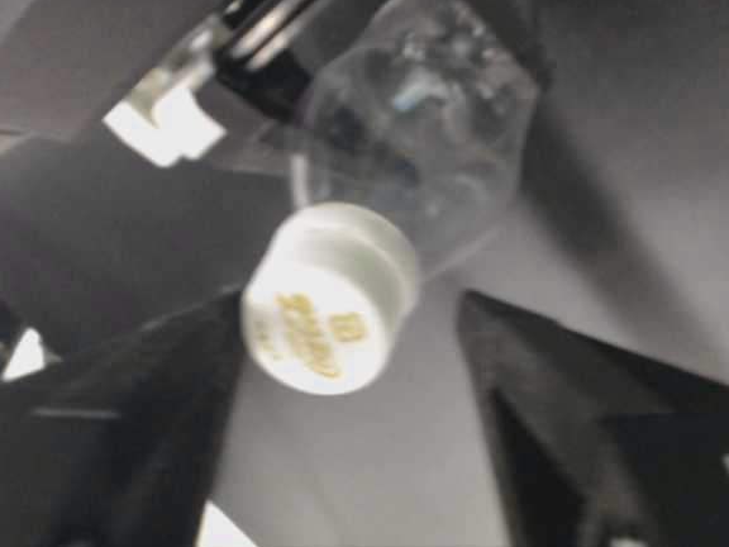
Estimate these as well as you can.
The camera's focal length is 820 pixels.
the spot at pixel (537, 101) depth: 319 mm
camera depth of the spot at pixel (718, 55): 294 mm
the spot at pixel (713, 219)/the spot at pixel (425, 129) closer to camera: The spot at pixel (425, 129)
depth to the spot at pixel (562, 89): 315 mm
